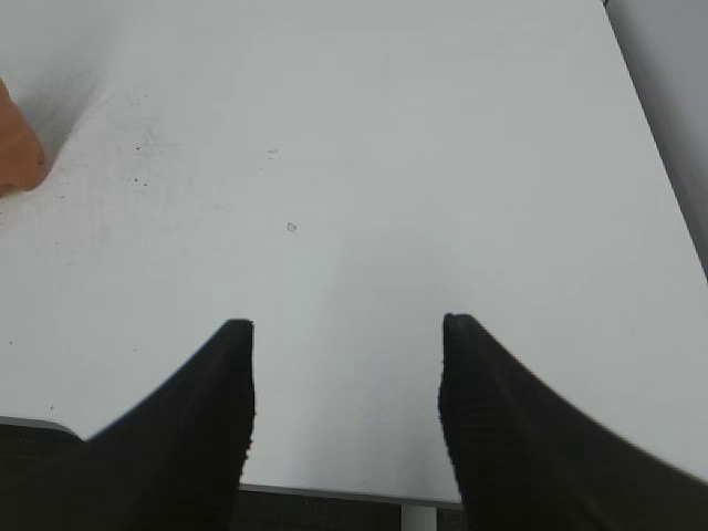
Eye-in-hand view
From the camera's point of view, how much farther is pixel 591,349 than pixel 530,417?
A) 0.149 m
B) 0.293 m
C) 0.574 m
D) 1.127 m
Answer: B
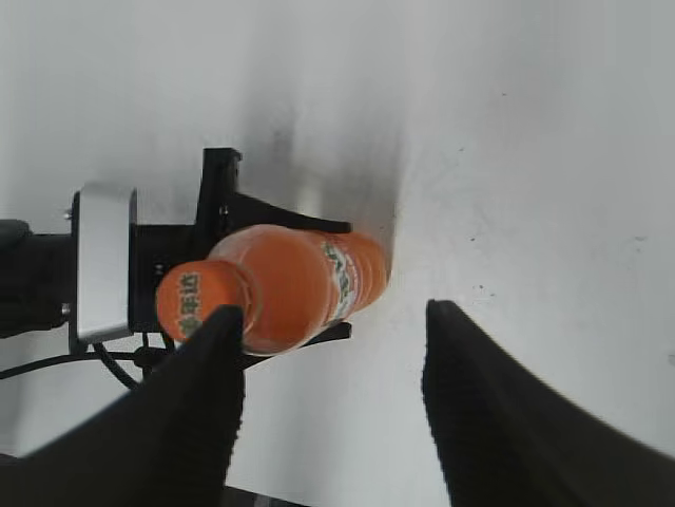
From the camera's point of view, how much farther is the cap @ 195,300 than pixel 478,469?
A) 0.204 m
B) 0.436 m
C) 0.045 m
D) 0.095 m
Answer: D
